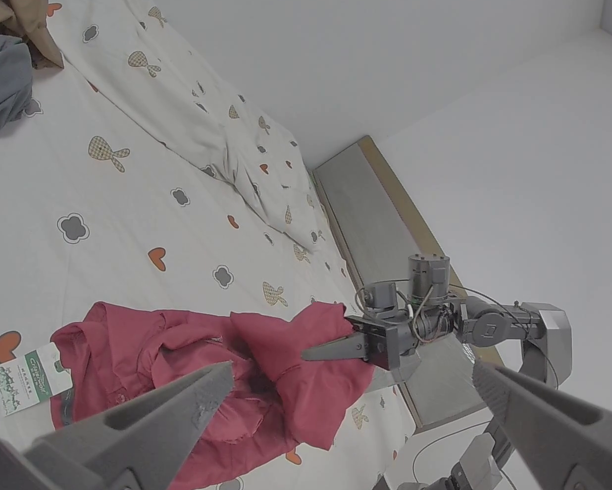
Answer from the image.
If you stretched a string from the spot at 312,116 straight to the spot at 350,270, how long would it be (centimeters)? 79.2 cm
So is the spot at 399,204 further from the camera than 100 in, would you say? no
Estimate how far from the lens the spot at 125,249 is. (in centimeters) 36.3 cm
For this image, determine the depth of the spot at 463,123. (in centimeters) 125.3 cm
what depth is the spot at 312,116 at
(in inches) 47.8 in
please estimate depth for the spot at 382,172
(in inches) 52.7 in
